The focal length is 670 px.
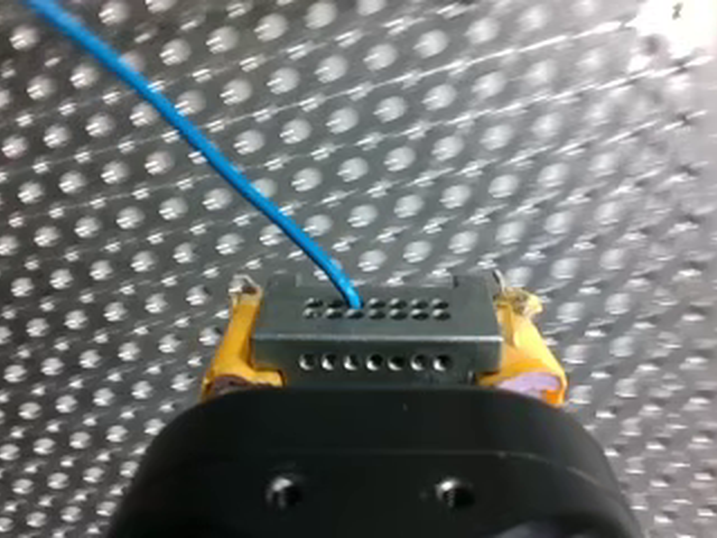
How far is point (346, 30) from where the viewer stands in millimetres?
276

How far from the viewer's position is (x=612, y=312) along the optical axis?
0.315 meters

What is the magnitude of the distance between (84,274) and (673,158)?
0.267 metres

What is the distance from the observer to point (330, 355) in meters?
0.111

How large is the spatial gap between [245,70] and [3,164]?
0.116 metres

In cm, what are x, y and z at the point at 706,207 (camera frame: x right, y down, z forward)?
(15.4, -2.7, 29.6)

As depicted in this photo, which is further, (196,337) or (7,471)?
(7,471)

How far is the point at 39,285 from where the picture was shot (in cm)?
31.7

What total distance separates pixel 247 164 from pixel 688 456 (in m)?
0.257

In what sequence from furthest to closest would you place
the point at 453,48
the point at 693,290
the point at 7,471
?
the point at 7,471, the point at 693,290, the point at 453,48

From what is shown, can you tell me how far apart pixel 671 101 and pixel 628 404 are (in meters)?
0.144

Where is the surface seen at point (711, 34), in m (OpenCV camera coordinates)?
(0.144, -0.096, 0.275)

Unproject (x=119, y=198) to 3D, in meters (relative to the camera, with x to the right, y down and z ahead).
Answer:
(-0.104, -0.031, 0.300)

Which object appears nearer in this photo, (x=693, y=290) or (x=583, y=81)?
(x=583, y=81)

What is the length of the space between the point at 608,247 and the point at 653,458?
0.116 metres

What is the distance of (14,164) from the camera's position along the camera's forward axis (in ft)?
0.988

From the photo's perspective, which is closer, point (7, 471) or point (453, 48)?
point (453, 48)

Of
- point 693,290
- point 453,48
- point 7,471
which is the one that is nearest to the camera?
point 453,48

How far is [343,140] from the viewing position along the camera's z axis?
288 millimetres

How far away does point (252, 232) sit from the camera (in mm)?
298

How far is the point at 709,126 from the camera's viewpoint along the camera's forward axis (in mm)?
285

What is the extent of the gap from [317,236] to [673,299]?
0.167 meters

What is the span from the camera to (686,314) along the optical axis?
311 mm
